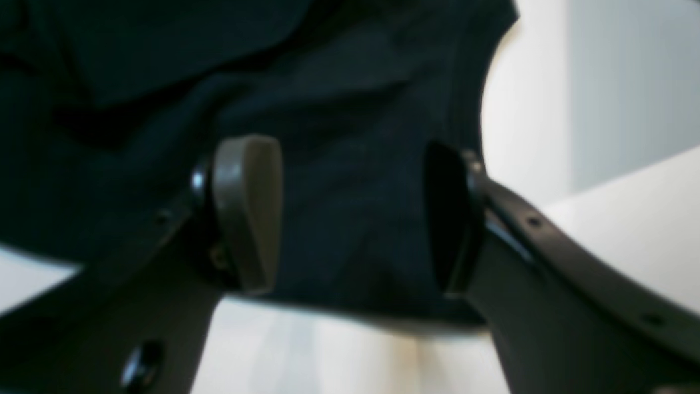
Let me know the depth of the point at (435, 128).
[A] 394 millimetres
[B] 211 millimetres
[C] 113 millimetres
B

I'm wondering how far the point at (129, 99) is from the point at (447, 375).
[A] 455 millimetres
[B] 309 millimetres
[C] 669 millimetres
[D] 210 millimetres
D

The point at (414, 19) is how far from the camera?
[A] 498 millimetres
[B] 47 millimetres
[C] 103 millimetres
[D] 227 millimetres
D

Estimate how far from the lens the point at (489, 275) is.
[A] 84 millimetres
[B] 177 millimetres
A

